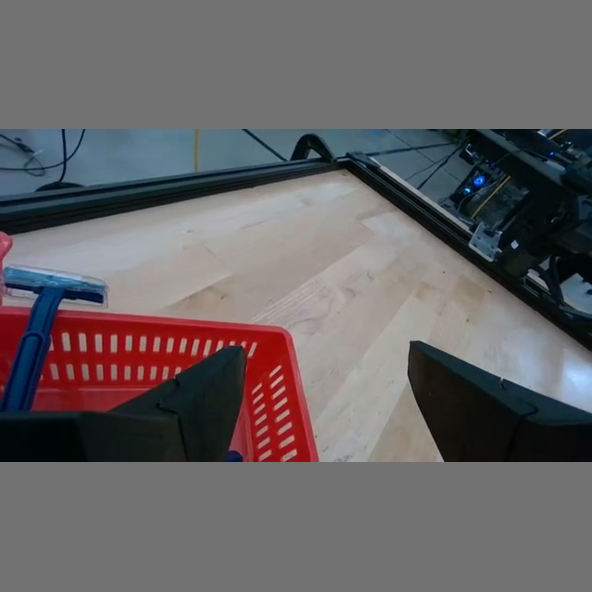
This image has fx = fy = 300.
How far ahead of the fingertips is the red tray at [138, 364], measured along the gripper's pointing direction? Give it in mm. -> 53mm
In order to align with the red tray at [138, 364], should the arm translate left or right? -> left
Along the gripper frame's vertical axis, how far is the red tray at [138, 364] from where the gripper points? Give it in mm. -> down by 40mm
